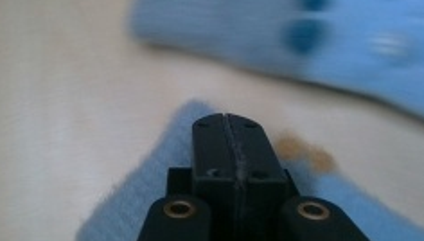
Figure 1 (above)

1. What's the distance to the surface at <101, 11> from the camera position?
Looks like 15.6cm.
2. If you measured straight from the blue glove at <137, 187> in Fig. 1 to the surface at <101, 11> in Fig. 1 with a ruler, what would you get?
7.6cm or so.
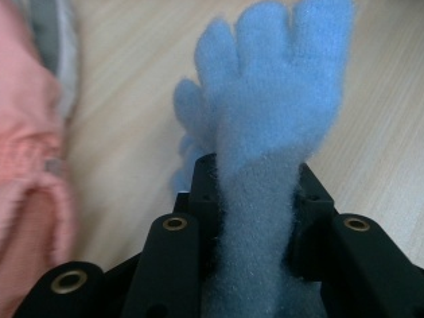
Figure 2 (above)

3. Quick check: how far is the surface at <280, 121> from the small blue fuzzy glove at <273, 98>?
~0.7cm
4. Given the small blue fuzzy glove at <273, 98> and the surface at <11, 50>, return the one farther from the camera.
My answer is the surface at <11, 50>.
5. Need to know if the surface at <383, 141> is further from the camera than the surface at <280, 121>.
yes
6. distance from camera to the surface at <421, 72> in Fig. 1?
12.6cm or so.
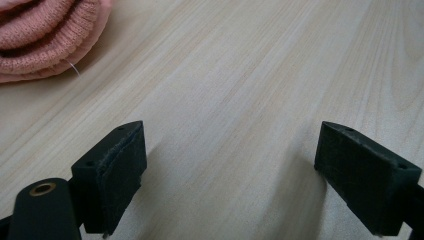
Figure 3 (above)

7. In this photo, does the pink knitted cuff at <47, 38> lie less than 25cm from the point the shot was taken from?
yes
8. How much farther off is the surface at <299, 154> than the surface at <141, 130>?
About 2.1cm.
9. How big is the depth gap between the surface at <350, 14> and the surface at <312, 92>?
Estimated 3.2cm.
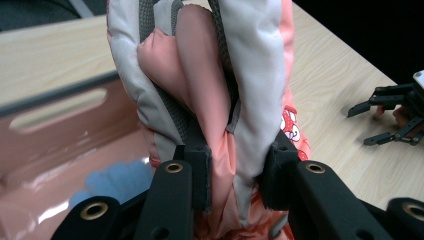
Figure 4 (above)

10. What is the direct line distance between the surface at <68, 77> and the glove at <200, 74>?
Somewhere around 30.3cm.
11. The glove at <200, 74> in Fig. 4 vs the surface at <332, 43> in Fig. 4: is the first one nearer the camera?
yes
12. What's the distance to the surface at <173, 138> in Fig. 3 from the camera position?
Maybe 11.0cm.
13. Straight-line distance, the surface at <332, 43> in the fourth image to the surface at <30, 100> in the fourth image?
Around 64.2cm, point to point.
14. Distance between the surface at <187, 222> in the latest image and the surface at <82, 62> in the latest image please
~35.2cm
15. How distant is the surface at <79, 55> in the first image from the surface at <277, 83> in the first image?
Straight line: 7.6cm.
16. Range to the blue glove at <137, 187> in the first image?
It's about 12.5cm away.
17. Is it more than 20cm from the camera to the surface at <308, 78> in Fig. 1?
no
